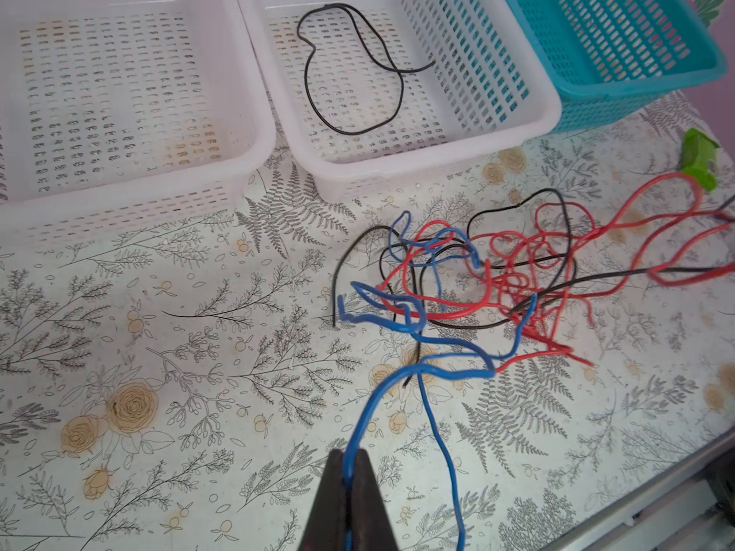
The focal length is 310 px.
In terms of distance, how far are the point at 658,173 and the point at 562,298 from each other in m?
0.264

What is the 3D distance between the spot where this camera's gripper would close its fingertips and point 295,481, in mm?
204

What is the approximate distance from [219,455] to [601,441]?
0.371 m

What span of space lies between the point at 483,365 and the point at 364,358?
0.405 feet

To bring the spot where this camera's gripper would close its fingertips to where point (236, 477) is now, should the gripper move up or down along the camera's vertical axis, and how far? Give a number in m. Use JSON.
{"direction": "down", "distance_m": 0.105}

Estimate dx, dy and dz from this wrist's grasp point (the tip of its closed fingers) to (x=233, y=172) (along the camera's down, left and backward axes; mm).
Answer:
(-122, 91, -124)

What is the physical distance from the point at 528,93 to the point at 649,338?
0.967 ft

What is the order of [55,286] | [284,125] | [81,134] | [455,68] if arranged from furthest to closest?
[455,68] > [81,134] > [55,286] > [284,125]

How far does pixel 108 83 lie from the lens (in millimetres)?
330

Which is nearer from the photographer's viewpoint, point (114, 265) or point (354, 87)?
point (114, 265)

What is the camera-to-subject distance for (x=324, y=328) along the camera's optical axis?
0.982 feet

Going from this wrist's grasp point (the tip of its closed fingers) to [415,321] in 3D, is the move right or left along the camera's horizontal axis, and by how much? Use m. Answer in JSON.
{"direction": "right", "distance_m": 0.054}

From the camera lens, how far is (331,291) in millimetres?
312

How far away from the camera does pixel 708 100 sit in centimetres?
56.0

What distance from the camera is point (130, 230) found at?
0.910 feet

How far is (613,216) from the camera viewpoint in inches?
16.57

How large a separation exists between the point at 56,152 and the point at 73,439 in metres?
0.258

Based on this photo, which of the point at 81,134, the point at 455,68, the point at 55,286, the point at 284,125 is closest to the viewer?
the point at 284,125

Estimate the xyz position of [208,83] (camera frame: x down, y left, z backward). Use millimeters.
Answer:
(-207, 185, -354)

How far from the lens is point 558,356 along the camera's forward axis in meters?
0.342

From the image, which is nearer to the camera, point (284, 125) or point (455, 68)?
point (284, 125)

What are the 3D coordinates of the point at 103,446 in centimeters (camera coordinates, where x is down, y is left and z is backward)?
(13.0, 21.4, -23.4)

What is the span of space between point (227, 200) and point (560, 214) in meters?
0.391

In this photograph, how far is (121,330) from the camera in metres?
0.262

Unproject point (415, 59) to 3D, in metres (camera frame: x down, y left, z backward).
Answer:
(-0.271, -0.063, -0.428)

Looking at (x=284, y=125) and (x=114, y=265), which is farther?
(x=114, y=265)

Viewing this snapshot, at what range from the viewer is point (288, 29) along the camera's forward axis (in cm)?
39.3
